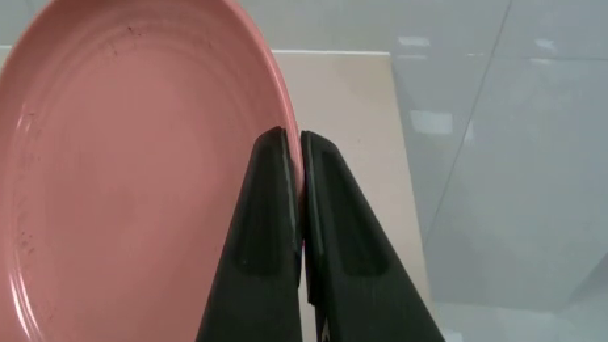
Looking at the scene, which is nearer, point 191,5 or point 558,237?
point 191,5

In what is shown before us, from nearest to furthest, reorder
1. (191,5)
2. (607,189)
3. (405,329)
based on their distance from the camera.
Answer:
(405,329) < (191,5) < (607,189)

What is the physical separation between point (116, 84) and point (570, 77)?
74.0 centimetres

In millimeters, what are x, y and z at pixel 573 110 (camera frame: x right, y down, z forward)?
(444, -101, 756)

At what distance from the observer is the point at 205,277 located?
5.95 inches

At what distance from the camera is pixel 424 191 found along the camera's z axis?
0.930 m

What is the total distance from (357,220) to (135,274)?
11.2cm

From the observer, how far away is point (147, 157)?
16.8 cm

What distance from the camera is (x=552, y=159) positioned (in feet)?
2.755

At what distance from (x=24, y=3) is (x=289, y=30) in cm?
44.8

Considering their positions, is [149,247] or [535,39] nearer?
[149,247]

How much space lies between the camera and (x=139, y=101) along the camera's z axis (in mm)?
169

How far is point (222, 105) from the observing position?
0.494 feet

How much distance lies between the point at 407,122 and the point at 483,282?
601 millimetres

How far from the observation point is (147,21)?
161 millimetres

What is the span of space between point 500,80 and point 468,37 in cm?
10.5

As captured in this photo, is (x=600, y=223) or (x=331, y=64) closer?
(x=331, y=64)

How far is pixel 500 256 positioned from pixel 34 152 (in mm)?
1088

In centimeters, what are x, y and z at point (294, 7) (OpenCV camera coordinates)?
(-1.4, -24.9, 64.8)

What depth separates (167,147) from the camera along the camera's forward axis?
16.4cm

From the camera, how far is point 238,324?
6.9 cm

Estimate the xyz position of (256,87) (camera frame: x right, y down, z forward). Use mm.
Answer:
(-15, -27, 138)

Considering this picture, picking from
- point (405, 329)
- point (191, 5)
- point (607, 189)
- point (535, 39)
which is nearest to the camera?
point (405, 329)
